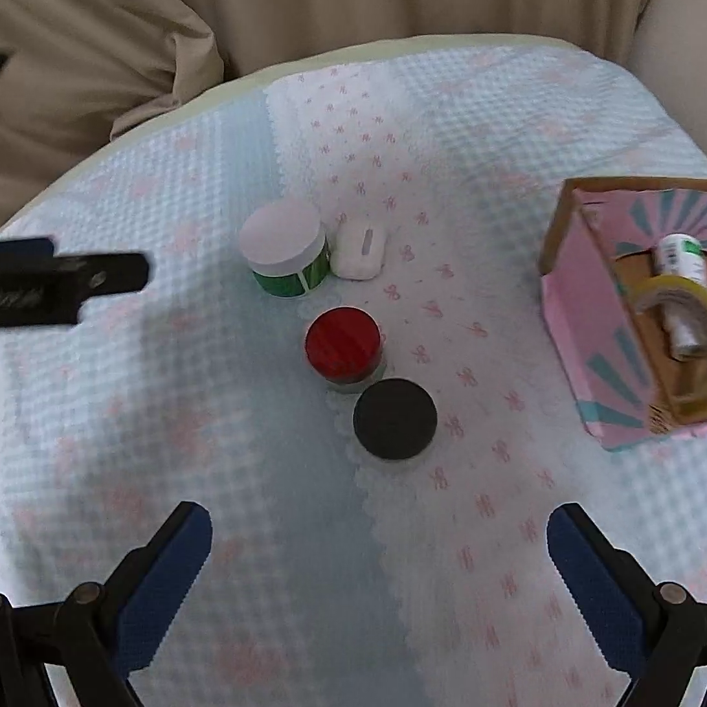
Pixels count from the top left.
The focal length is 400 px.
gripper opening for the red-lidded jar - 56 millimeters
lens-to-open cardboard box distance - 216 millimeters
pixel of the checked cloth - (221, 471)
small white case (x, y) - (359, 252)
